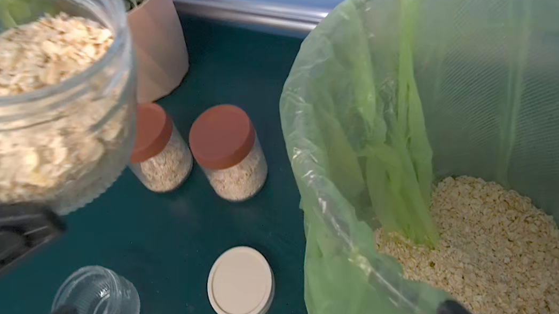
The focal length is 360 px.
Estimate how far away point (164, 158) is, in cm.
50.7
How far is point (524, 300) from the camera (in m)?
0.348
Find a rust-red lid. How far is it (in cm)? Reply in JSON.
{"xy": [221, 130], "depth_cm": 45.2}
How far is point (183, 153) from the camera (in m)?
0.535
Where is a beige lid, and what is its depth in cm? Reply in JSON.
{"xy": [242, 274], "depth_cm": 44.0}
